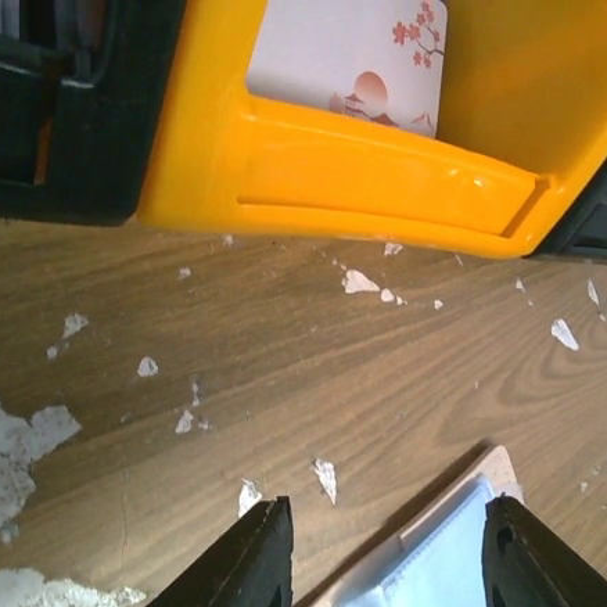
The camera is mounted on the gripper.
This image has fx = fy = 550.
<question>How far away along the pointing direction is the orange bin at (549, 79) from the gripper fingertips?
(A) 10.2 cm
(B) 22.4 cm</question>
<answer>A</answer>
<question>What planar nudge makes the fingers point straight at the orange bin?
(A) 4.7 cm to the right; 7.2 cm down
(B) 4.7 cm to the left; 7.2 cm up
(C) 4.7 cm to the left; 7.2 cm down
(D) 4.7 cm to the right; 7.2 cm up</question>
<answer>D</answer>
